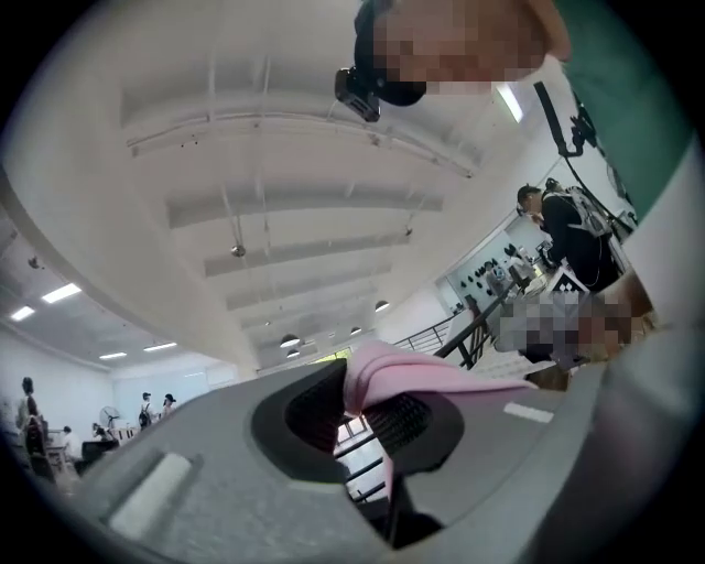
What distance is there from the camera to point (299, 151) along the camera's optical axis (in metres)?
1.89

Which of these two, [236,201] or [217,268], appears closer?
[236,201]

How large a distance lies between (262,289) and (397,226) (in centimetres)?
430.5

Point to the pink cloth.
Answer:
[410,373]

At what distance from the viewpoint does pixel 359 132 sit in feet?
5.90

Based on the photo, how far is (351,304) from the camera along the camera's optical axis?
24.481 feet

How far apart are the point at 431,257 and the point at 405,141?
398.6 cm

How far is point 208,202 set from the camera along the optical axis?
185.3 centimetres

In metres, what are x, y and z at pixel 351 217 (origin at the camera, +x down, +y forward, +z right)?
(-1.387, 3.592, -0.006)

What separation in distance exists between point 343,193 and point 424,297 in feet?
15.64

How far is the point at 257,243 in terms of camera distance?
305.2 cm

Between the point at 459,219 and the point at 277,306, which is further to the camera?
the point at 277,306

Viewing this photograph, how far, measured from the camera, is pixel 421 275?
5833 mm

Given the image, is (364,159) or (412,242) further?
(412,242)

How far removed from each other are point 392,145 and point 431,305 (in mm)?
5186

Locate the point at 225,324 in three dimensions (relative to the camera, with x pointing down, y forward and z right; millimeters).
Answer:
(1303, 4013, -3648)

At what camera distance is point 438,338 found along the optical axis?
16.798 feet

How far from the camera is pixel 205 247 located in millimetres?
2457
